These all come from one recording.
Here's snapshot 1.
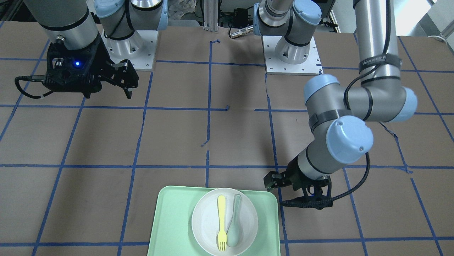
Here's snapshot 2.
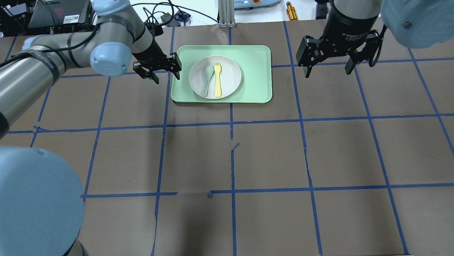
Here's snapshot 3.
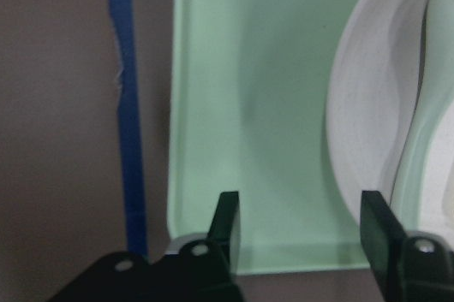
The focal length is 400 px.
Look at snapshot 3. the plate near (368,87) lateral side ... right
